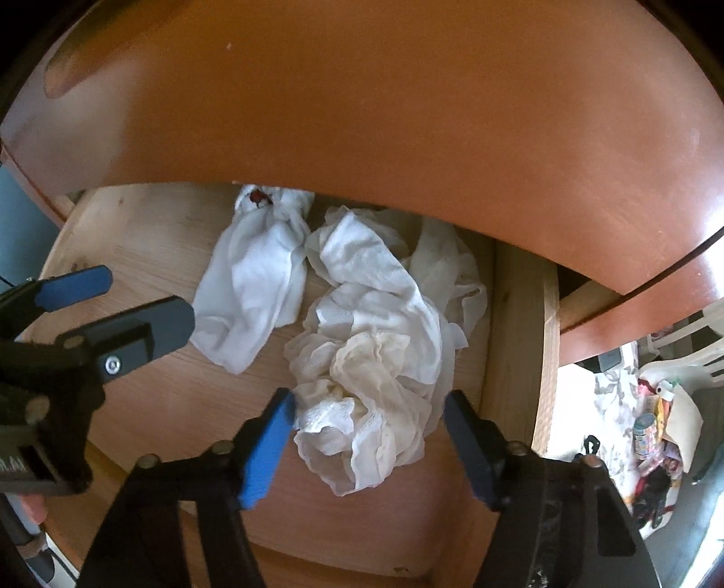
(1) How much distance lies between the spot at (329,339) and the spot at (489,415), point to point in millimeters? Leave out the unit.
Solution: 107
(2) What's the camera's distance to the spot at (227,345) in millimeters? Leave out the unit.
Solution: 151
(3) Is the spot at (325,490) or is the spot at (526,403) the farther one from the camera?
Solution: spot at (325,490)
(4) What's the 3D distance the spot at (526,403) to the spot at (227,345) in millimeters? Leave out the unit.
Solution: 168
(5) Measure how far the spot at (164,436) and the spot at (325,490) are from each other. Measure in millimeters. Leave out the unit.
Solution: 115
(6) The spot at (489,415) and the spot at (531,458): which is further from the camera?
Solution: spot at (489,415)
